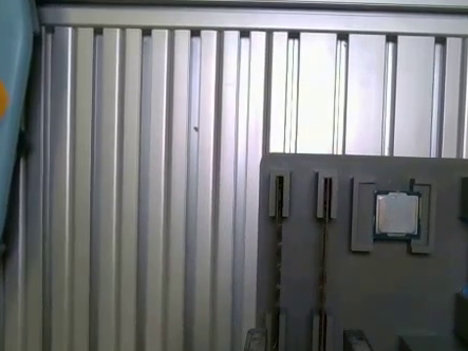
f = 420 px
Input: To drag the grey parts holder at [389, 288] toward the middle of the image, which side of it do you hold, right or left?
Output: Left.
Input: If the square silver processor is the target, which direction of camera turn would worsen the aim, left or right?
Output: Left.
